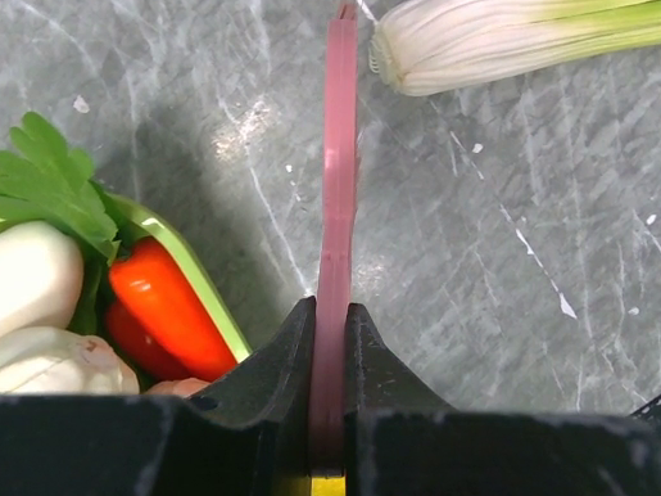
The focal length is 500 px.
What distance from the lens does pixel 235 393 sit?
78mm

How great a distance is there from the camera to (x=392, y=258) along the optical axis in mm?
354

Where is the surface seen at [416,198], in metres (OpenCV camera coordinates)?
(0.059, -0.034, 0.344)

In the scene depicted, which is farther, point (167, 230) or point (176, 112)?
point (176, 112)

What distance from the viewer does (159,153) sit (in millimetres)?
332

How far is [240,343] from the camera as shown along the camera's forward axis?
280mm

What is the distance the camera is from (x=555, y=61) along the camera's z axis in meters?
0.304

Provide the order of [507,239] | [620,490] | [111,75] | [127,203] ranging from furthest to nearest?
[507,239] > [111,75] > [127,203] > [620,490]

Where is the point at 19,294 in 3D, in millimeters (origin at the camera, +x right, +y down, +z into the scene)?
(-156, 24, 258)

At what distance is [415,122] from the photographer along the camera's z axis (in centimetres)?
33.2

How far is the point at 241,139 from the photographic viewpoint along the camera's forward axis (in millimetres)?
332

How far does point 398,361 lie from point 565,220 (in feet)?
0.990

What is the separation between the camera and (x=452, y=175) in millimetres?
341

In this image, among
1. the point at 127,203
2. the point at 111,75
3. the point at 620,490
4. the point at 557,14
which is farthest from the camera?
the point at 111,75

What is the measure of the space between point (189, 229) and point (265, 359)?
0.865 ft

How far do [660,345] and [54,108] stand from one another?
46.6 cm

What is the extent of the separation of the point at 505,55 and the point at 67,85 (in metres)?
0.269

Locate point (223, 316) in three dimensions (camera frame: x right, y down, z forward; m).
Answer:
(-0.058, 0.037, 0.276)

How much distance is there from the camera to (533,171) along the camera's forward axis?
34.2 cm

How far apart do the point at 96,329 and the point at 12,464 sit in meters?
0.306

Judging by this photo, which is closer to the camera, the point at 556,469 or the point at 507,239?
the point at 556,469

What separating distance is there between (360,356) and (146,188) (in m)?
0.278

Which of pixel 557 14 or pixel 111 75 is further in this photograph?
pixel 111 75
